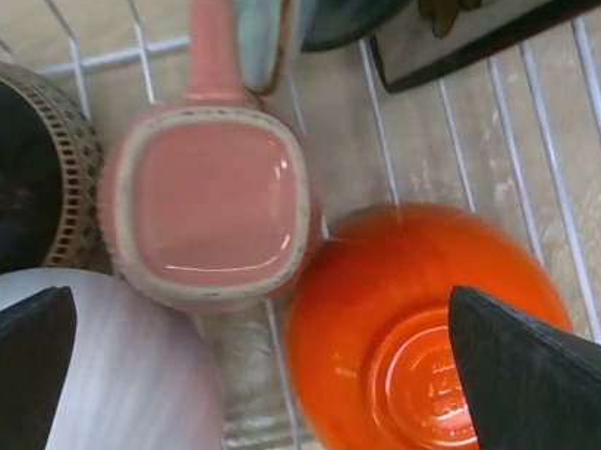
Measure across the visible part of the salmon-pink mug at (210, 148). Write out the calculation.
Actual span ≈ 5.0 cm
Edge pixels: (102, 197), (277, 119)
Span in the image = √((277 − 102)² + (197 − 119)²) = 192 px
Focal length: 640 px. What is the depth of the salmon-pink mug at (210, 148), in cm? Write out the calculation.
Distance from the camera = focal length × actual span ÷ span in the image = 640 × 5.0 ÷ 192 = 16.7 cm
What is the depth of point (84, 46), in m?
0.300
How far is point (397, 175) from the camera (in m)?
0.285
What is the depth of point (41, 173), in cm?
22.7
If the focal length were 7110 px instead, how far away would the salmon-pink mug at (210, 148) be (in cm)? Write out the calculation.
Distance from the camera = focal length × actual span ÷ span in the image = 7110 × 5.0 ÷ 192 = 185.2 cm
